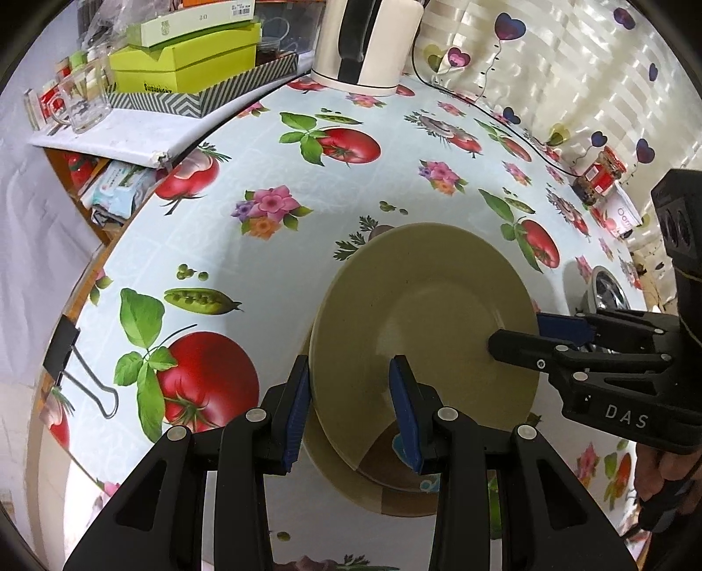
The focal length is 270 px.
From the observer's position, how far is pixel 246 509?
42 millimetres

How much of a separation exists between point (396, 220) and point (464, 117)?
33.6 centimetres

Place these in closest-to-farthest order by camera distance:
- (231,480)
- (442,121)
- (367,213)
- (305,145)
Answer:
(231,480) → (367,213) → (305,145) → (442,121)

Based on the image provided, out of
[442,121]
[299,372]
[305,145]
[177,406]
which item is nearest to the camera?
[299,372]

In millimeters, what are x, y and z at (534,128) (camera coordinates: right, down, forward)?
(422, -378, 417)

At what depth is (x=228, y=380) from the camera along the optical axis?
0.141 meters

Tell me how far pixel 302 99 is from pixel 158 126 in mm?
192

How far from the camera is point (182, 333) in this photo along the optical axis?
14.6 centimetres

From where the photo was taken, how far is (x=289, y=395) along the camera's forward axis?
8.9 cm

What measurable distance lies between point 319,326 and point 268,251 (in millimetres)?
88

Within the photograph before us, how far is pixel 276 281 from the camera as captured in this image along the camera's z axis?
0.566 feet

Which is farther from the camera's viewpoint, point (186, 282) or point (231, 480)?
point (186, 282)

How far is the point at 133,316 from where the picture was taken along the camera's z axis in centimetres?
14.1

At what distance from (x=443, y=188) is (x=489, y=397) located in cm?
20.4

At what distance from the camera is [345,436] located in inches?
4.31

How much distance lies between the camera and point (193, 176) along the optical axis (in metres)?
0.196

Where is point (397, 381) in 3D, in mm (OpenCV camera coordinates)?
(19, 34, 104)

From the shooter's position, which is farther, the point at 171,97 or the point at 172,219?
the point at 171,97

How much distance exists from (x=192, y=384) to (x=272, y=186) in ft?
0.532

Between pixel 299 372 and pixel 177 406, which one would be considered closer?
pixel 299 372

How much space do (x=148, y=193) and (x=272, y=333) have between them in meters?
0.563

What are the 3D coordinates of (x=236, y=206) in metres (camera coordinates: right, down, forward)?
(-0.089, -0.070, 0.191)

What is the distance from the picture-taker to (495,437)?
0.067m
